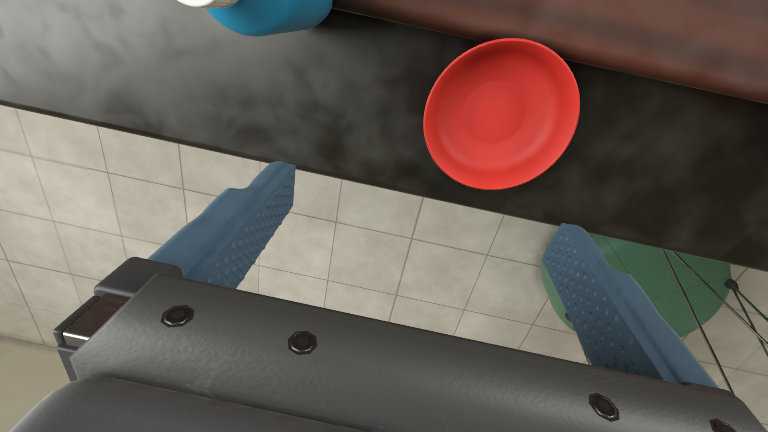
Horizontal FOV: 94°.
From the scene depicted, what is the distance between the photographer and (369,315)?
1.61 meters

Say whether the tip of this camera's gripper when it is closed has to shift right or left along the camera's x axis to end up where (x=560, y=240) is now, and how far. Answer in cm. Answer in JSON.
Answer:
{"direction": "right", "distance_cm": 5.5}

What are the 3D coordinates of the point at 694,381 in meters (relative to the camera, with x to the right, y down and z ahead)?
(0.073, 0.039, 0.084)

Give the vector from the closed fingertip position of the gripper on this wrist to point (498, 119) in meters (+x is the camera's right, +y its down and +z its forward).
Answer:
(0.075, -0.076, 0.133)

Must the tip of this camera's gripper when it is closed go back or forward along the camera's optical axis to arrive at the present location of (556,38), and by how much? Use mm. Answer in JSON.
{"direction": "forward", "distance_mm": 85}

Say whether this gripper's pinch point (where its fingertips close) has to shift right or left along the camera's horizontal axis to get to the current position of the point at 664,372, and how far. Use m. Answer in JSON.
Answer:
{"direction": "right", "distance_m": 0.051}

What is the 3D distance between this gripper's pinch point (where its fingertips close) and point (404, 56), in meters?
0.17

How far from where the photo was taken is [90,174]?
139.0 centimetres

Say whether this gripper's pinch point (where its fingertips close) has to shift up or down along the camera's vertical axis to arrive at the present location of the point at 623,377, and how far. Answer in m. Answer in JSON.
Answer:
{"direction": "down", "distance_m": 0.030}

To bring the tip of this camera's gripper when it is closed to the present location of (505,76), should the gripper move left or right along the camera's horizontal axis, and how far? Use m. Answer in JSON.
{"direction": "right", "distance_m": 0.074}

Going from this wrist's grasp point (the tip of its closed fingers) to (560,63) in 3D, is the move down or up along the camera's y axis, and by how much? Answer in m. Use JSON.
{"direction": "up", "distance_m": 0.101}

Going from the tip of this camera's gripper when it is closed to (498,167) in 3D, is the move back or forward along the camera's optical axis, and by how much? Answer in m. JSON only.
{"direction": "forward", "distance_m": 0.146}

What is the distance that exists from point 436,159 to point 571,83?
10.5 cm

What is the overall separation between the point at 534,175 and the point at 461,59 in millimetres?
105

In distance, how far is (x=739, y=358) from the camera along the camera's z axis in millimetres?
1507

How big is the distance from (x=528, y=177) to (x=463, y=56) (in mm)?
105

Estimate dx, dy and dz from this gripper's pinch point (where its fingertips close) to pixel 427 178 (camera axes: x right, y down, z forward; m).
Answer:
(0.023, -0.033, 0.172)

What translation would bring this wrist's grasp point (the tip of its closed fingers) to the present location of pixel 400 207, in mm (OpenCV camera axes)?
(44, -30, 1167)

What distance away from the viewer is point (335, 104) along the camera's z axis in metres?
0.30

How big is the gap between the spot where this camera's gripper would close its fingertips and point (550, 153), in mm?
172
